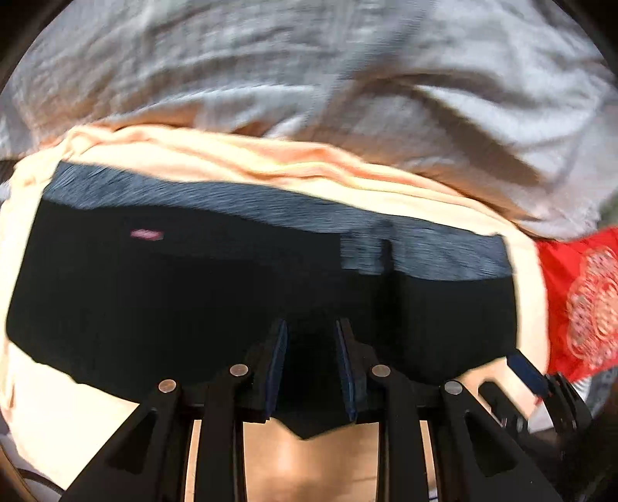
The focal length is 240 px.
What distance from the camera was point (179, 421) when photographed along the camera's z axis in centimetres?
5.6

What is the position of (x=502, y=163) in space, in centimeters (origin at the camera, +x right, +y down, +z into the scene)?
(24.8, -13.0, 21.2)

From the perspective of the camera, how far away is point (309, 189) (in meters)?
0.241

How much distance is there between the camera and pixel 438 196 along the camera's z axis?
282 mm

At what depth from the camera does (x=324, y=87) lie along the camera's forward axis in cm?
15.9

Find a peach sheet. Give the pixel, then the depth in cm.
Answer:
(270, 162), 21.4 cm

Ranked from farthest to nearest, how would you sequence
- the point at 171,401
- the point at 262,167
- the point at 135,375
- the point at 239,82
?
the point at 262,167, the point at 239,82, the point at 135,375, the point at 171,401

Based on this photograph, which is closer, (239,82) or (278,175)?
(239,82)

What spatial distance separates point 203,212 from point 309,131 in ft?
0.417

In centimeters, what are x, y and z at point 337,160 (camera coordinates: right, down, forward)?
(2.8, -11.1, 23.9)

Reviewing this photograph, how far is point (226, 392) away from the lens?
6.4 cm

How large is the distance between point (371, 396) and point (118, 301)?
0.156 metres

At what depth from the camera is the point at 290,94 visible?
6.52 inches

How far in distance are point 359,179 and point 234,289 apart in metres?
0.189

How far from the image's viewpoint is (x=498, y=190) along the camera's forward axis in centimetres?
26.8

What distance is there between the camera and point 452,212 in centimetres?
28.8

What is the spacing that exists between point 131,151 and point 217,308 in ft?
0.602

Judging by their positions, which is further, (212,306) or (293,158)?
(293,158)
